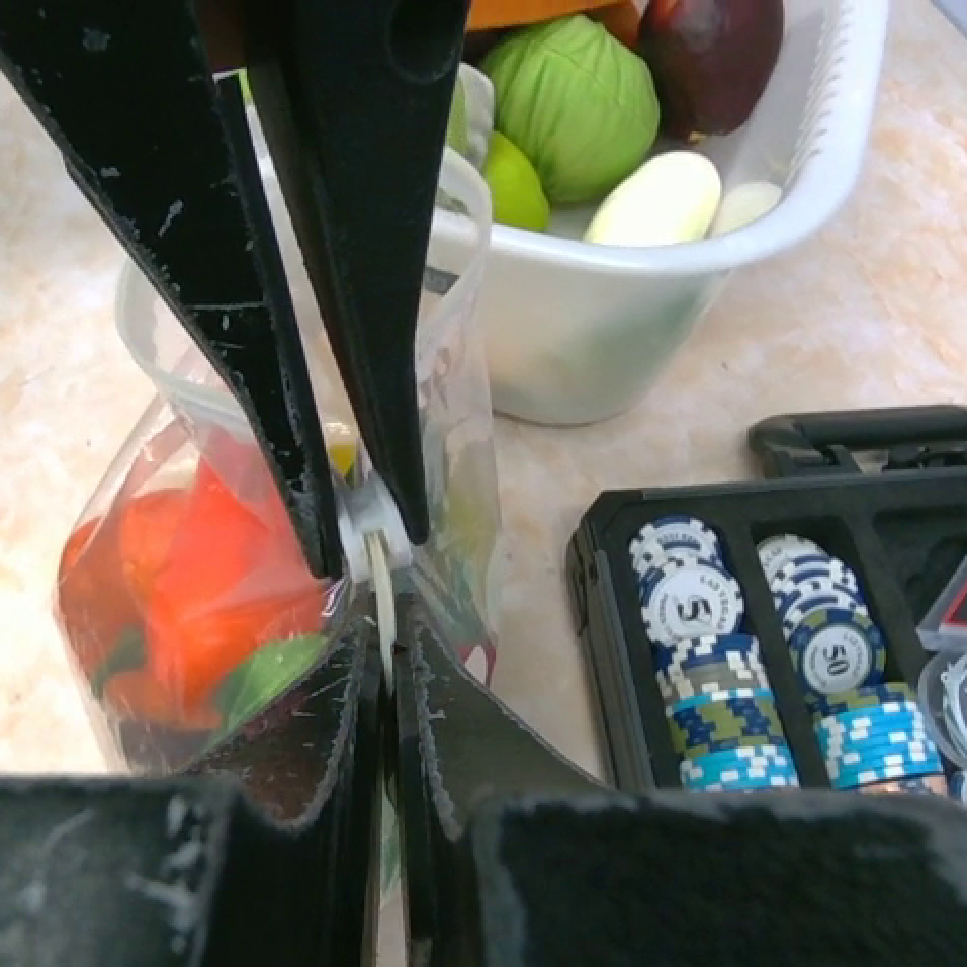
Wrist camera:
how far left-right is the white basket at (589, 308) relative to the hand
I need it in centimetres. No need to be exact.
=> Just about 7 cm to the right.
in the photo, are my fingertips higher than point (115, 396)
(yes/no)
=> No.
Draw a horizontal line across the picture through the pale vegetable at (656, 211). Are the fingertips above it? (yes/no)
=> No.
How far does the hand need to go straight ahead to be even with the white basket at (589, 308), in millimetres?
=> Looks like 180 mm.
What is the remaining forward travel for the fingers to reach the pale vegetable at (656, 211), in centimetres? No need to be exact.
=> Still 30 cm.
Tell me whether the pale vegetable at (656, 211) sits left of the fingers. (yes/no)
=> No.
